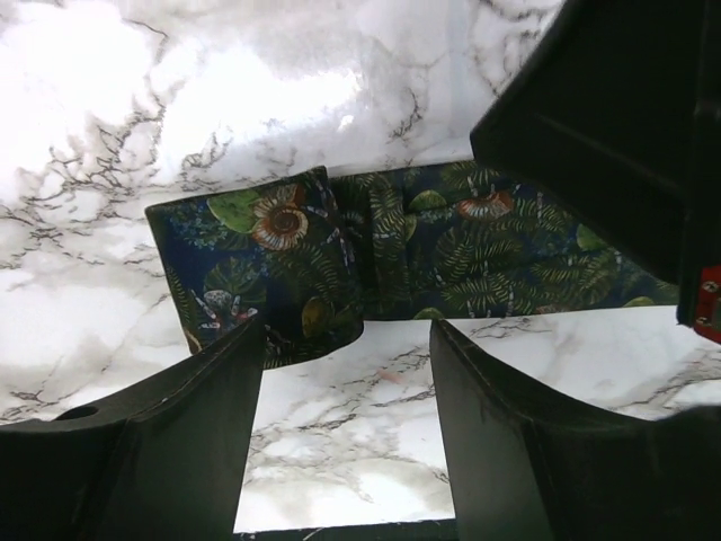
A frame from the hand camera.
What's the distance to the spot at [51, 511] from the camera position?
~55 millimetres
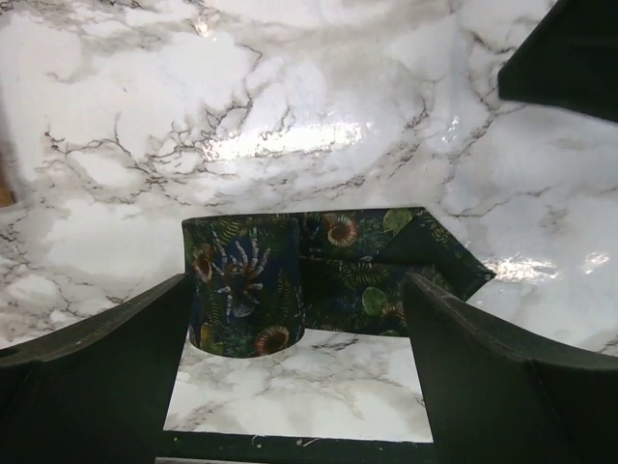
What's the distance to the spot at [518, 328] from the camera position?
~91 millimetres
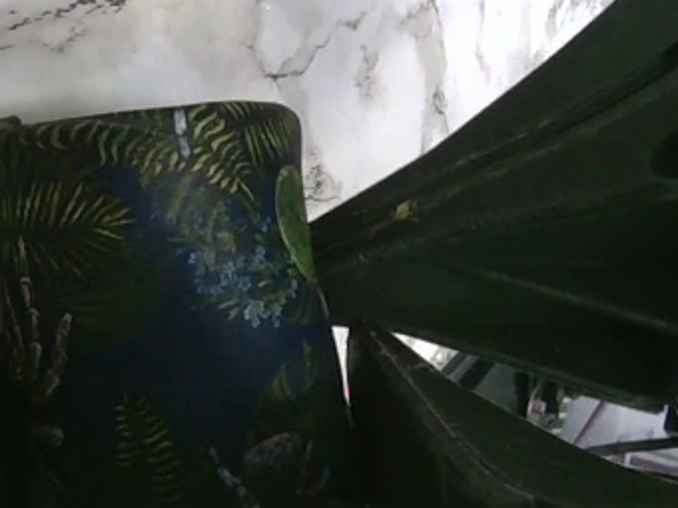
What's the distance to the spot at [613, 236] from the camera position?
~142 millimetres
